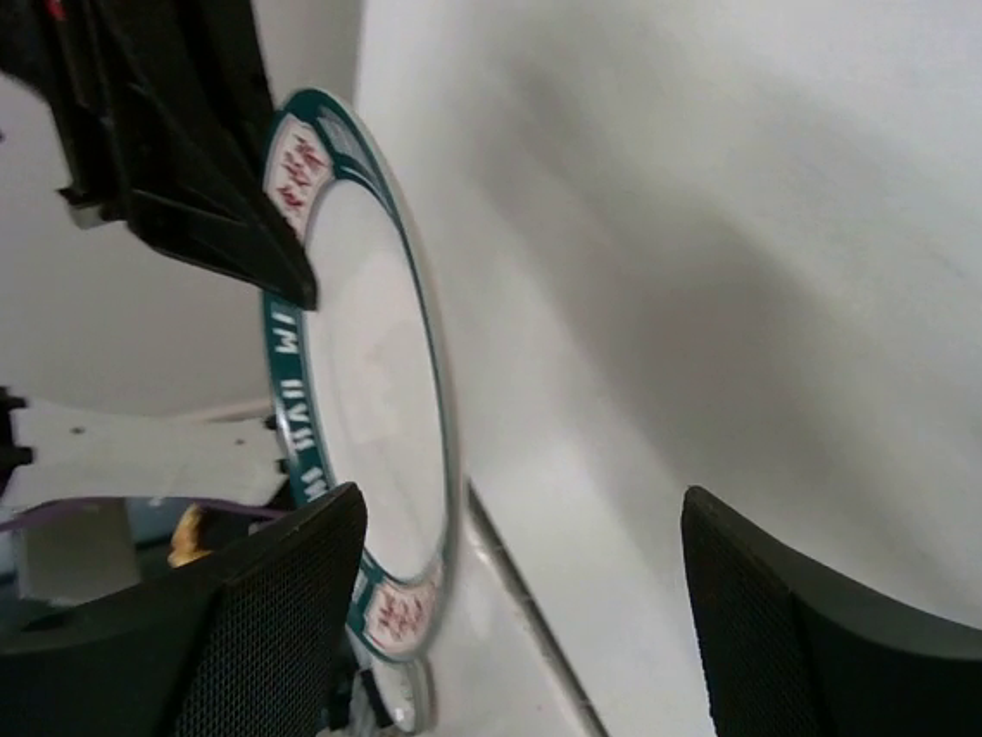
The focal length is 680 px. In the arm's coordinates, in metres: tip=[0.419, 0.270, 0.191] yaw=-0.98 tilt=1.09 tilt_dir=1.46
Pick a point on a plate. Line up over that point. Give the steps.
Plate: at (358, 370)
Going straight down, the gripper lands at: (930, 399)
Gap right in the picture ≈ -0.127 m
Gap up in the picture ≈ 0.008 m
Picture right, in the arm's axes = (cos(yaw), sin(yaw)) = (cos(-0.98), sin(-0.98)) = (0.557, -0.830)
Picture up, in the arm's axes = (-sin(yaw), cos(yaw)) = (0.830, 0.557)
Move = gap right × picture right + gap up × picture up = -0.127 × (0.557, -0.830) + 0.008 × (0.830, 0.557) = (-0.064, 0.110) m
New position = tip + move = (0.419, 0.270) + (-0.064, 0.110) = (0.355, 0.380) m
Distance to move = √((-0.064)² + 0.110²) = 0.127 m
Lined up already (within 0.02 m)? 0.127 ≥ 0.02, so no
